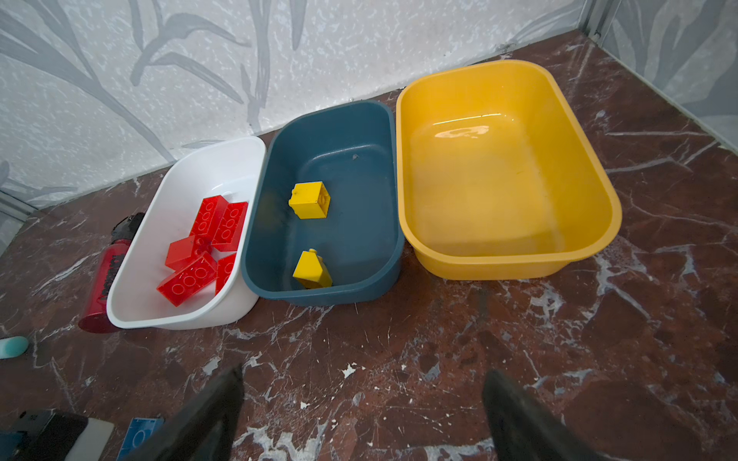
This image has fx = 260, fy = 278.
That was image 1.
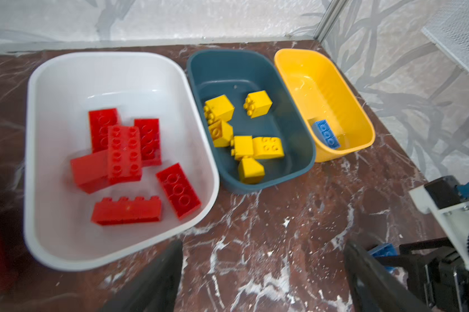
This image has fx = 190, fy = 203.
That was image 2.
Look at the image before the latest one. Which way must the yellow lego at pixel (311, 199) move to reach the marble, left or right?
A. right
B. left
A. right
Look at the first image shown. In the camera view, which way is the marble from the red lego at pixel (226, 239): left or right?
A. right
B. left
A. right
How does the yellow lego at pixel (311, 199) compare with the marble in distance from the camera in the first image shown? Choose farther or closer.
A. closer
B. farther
B. farther
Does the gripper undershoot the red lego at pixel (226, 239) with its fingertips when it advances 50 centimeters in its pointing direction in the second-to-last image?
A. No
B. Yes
A. No
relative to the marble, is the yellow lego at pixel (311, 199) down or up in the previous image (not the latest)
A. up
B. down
A. up
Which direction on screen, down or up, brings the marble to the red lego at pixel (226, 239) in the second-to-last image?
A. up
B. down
A. up
